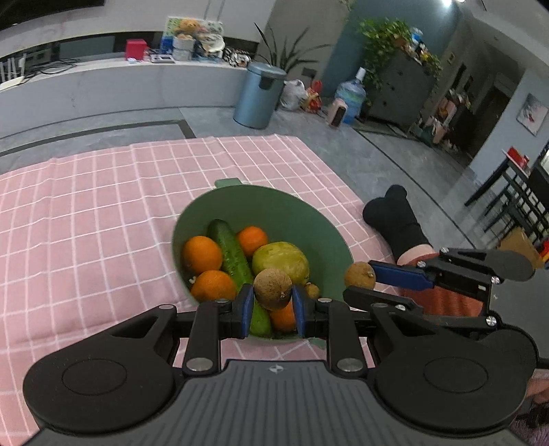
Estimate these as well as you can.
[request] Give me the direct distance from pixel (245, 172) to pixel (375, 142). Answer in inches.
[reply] 83.2 inches.
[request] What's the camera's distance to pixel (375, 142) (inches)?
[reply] 86.1 inches.
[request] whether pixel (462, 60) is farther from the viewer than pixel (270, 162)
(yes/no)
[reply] Yes.
